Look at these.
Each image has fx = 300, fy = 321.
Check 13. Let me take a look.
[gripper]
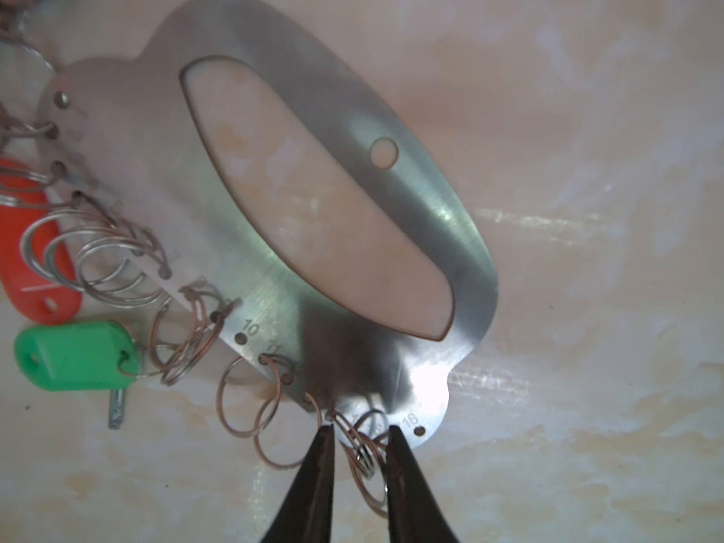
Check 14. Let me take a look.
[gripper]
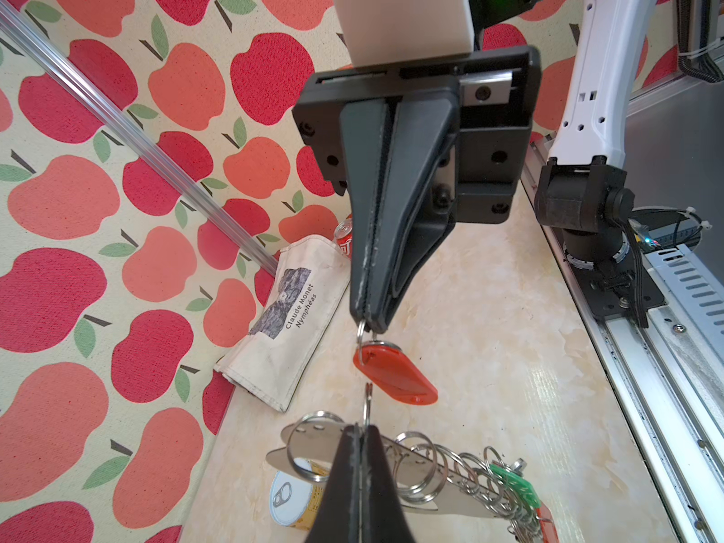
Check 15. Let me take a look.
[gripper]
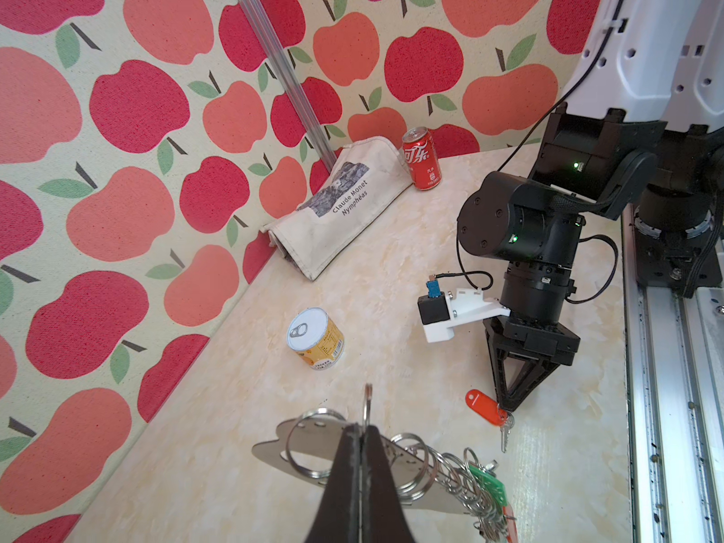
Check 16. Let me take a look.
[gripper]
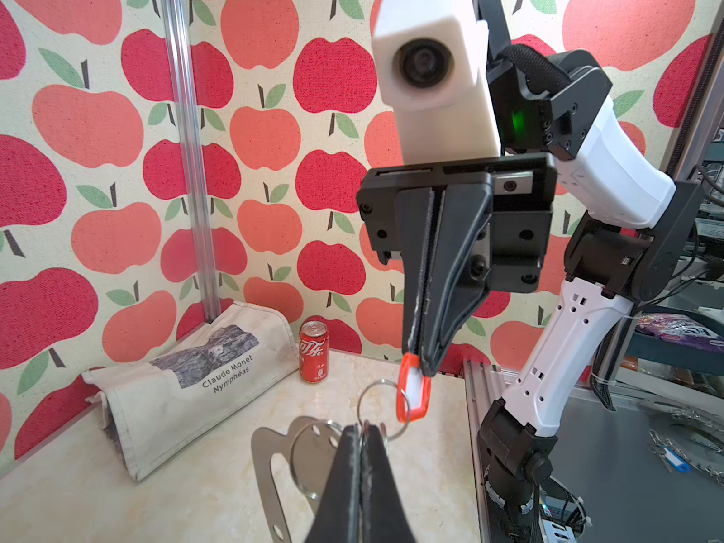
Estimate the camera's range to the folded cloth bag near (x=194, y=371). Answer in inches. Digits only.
22.4
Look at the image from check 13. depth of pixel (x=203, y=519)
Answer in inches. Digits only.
5.0
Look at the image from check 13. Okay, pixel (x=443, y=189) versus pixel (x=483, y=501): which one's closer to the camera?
pixel (x=443, y=189)
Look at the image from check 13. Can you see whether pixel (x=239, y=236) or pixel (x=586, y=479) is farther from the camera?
pixel (x=586, y=479)
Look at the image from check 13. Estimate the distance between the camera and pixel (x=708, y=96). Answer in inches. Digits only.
3.2
